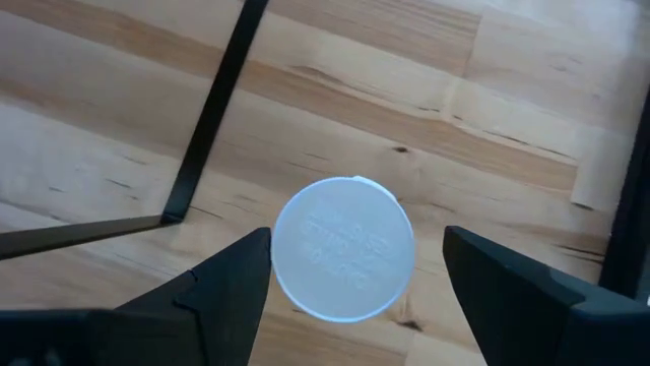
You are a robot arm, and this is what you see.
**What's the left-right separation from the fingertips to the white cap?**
left: 7 mm

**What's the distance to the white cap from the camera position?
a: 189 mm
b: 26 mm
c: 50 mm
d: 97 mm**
d

